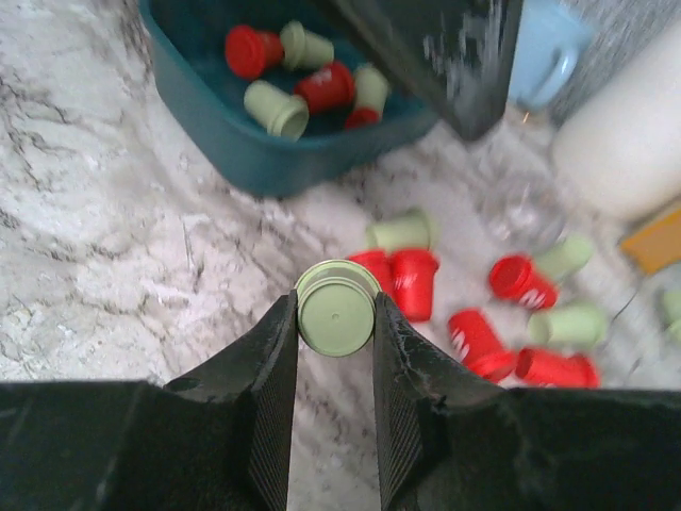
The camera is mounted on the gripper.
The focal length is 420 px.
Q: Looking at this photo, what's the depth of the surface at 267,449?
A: 72 mm
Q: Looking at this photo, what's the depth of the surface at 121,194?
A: 248 mm
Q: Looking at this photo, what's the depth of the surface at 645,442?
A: 31 mm
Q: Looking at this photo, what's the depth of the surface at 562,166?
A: 425 mm
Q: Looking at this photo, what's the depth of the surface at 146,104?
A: 290 mm
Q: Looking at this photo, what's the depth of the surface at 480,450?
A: 42 mm
